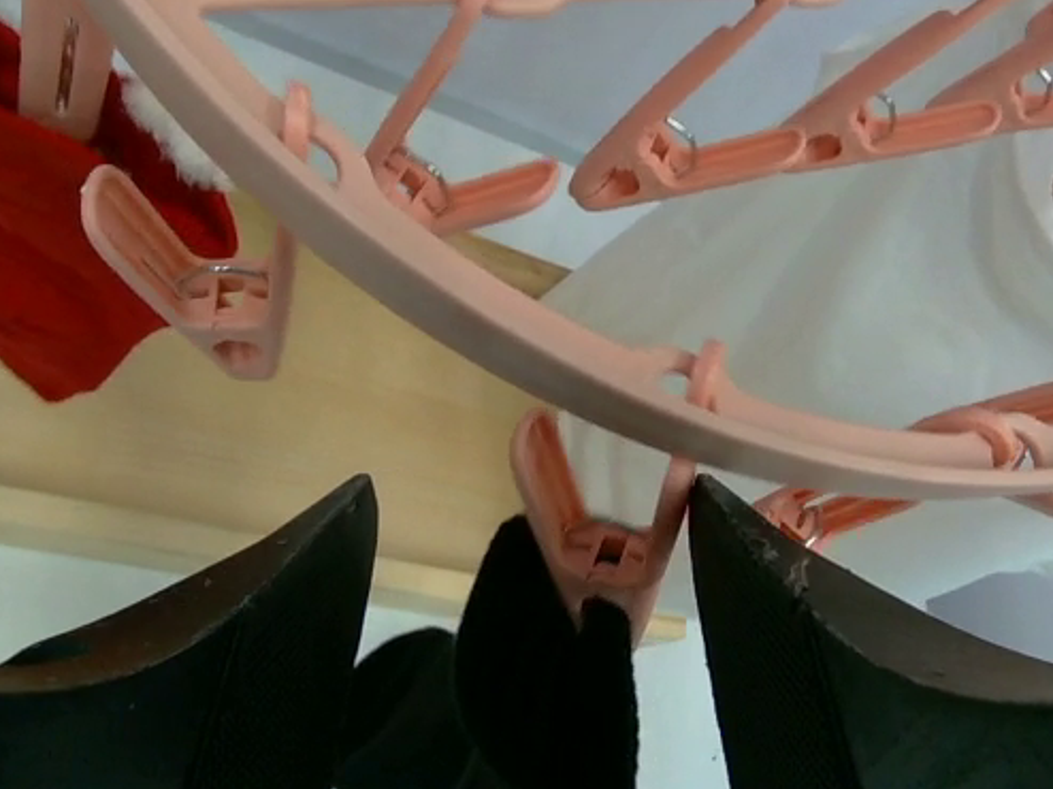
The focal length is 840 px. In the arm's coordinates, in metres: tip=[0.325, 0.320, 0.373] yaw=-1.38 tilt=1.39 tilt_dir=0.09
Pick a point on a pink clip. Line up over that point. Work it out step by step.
Pink clip: at (593, 536)
Spot straight below the gripper: (529, 489)
Offset right in the image ≈ 0.019 m
Offset up in the image ≈ -0.004 m
Image right, in the arm's axes = (cos(yaw), sin(yaw)) = (cos(-1.38), sin(-1.38)) = (0.190, -0.982)
Image up, in the arm's axes = (-sin(yaw), cos(yaw)) = (0.982, 0.190)
Move = offset right × image right + offset up × image up = 0.019 × (0.190, -0.982) + (-0.004) × (0.982, 0.190) = (0.000, -0.019) m
Target = tip + move = (0.325, 0.320) + (0.000, -0.019) = (0.325, 0.301) m
Distance to move = √(0.000² + (-0.019)²) = 0.019 m
Lined up before moving (within 0.02 m)? 0.019 < 0.02, so yes
